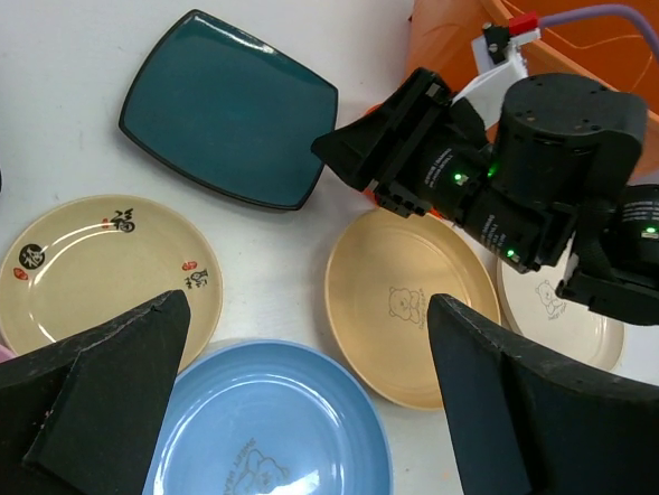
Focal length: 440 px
Input: Compare the depth of the blue plate at column 263, row 439 and the yellow-orange at column 404, row 305; which is closer to the camera?
Output: blue plate
Input: Tell me the distance from the camera to point column 554, row 430. Measure in centimetres. Number only.
Output: 6.8
Input: If I'm looking through this camera, how far away is point column 47, row 49 (centimetres)? Number only.
Output: 37.3
Input: How far back from the lens is point column 606, row 71 (centimetres)? Number only.
Output: 67.5
Input: Give me the difference in range between point column 48, row 308 and point column 546, row 105, the first being farther. Measure in centimetres. Number only.
Output: 7.4
